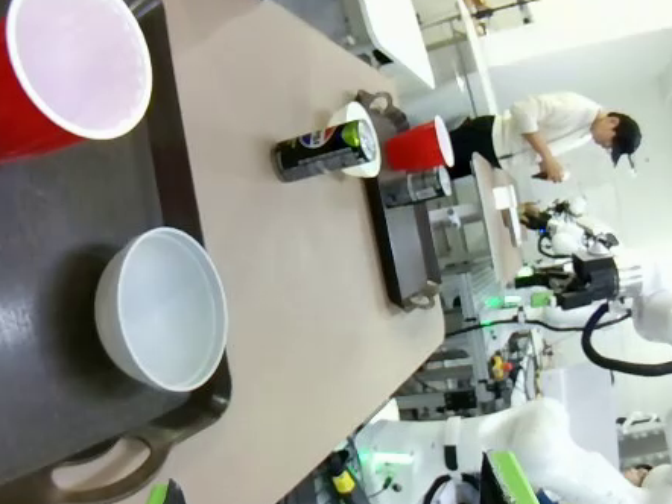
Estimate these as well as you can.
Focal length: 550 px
Depth of the spot at column 309, row 192 from the viewer?
Answer:
75.6 cm
Give me the range from the camera to the spot at column 15, row 85.
Answer:
21.8 cm
Distance, the spot at column 32, row 401 to the spot at column 309, row 192?
Answer:
50.4 cm
Range to the spot at column 131, row 372?
Answer:
34.4 cm
which one is more distant the spot at column 301, row 72 or the spot at column 128, row 88
Answer:
The spot at column 301, row 72
